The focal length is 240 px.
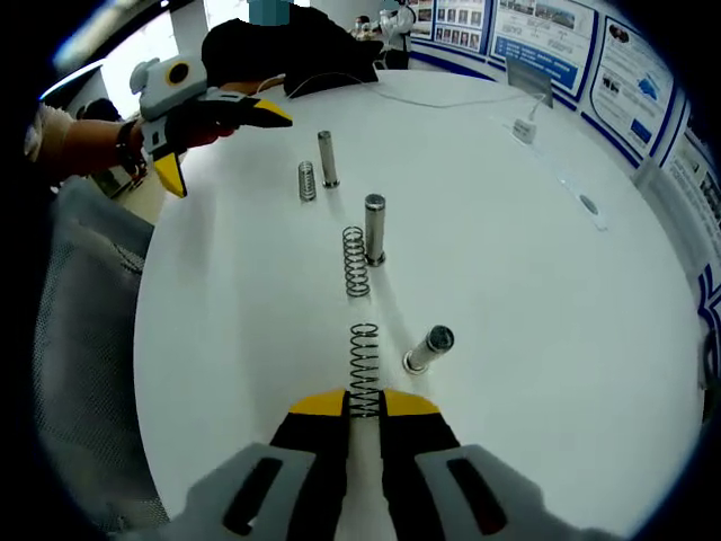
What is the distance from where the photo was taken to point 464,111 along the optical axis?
347 mm

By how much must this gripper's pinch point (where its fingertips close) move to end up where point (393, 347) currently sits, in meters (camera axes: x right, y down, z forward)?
(0.014, -0.018, 0.019)

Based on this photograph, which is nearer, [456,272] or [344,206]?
[456,272]

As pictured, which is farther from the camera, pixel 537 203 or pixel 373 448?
pixel 537 203

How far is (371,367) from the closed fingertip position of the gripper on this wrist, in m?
0.015

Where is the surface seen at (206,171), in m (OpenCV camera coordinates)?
(-0.224, -0.151, 0.257)

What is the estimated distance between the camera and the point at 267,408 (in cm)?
12.4

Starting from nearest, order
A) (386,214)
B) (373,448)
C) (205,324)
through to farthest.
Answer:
1. (373,448)
2. (205,324)
3. (386,214)

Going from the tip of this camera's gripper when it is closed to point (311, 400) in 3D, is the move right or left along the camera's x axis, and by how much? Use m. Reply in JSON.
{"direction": "left", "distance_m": 0.027}

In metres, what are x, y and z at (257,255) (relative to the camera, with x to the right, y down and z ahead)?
(-0.088, -0.019, 0.181)

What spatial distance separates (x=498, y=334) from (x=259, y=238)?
0.668ft

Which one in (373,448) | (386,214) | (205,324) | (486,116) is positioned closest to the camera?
(373,448)

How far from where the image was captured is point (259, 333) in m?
0.149

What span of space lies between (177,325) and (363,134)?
306mm

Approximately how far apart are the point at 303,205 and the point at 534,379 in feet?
0.786

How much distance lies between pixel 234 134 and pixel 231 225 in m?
0.252

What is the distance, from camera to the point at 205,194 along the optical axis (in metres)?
0.230

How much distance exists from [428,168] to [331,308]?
0.185 meters

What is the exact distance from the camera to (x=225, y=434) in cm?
11.2

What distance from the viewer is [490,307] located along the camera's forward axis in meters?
0.156

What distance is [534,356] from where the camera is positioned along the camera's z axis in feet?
0.443

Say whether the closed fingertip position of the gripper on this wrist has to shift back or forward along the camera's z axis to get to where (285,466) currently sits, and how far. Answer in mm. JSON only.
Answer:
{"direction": "back", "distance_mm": 79}

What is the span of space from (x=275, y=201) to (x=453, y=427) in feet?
0.782

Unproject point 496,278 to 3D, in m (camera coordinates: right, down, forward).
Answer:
(0.103, 0.000, 0.167)

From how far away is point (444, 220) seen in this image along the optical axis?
196mm

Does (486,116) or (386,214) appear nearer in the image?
(386,214)

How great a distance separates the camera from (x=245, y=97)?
174 mm
